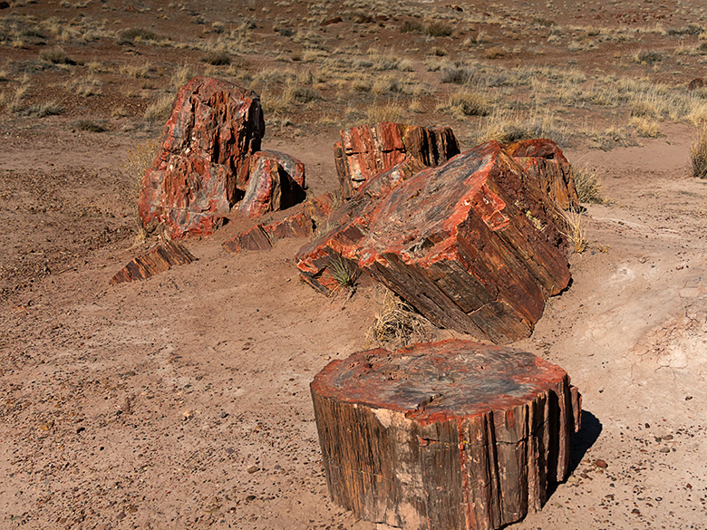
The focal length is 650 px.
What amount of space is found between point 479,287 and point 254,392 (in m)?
1.89

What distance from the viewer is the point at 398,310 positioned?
5.34 m

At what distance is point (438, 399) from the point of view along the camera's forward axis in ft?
10.4

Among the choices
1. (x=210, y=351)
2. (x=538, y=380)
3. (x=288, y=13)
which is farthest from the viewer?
(x=288, y=13)

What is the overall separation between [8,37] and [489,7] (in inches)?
1243

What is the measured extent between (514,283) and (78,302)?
488 centimetres

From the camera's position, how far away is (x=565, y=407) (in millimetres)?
3268

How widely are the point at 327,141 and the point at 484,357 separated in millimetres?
11460

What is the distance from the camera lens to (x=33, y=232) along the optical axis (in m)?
9.62

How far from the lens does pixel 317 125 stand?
51.4 ft

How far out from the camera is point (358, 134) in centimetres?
745

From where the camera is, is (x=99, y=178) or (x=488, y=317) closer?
(x=488, y=317)

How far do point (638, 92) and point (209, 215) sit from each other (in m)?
14.9

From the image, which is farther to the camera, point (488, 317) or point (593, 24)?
point (593, 24)

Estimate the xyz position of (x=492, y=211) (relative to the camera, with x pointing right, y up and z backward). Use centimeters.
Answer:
(104, 40, -487)

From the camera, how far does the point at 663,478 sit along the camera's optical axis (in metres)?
3.48

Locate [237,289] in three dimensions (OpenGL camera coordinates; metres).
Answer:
(-1.24, -0.26, -6.99)

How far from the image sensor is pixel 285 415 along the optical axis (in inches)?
182

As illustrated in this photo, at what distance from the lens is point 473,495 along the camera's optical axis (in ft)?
9.95

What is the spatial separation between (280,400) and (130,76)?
1738 centimetres

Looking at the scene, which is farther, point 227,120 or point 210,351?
point 227,120

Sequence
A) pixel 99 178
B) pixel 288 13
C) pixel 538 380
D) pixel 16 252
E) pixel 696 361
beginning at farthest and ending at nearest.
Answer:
pixel 288 13, pixel 99 178, pixel 16 252, pixel 696 361, pixel 538 380

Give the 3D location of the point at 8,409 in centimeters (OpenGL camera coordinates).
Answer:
(-271, -113, -512)
